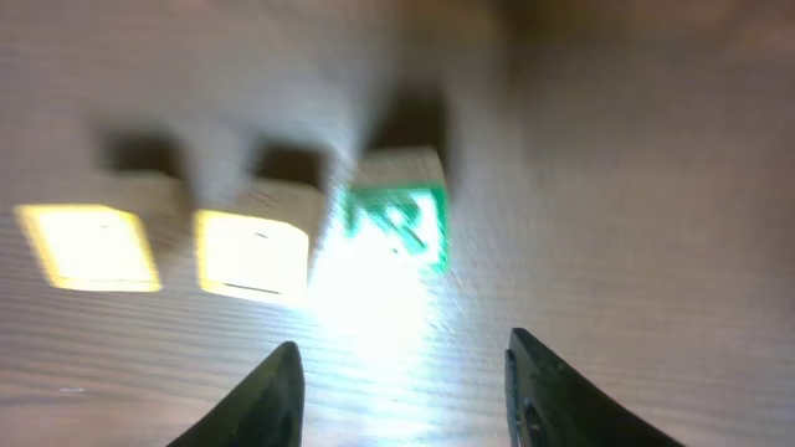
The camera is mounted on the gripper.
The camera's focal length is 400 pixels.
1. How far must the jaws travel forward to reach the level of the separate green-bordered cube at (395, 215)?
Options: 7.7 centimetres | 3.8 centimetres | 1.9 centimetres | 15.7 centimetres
3.8 centimetres
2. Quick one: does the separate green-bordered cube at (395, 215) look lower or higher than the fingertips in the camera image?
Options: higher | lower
higher
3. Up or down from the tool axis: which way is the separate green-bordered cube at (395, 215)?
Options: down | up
up
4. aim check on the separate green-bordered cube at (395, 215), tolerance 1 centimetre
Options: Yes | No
No
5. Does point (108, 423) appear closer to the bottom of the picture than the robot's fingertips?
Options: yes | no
yes
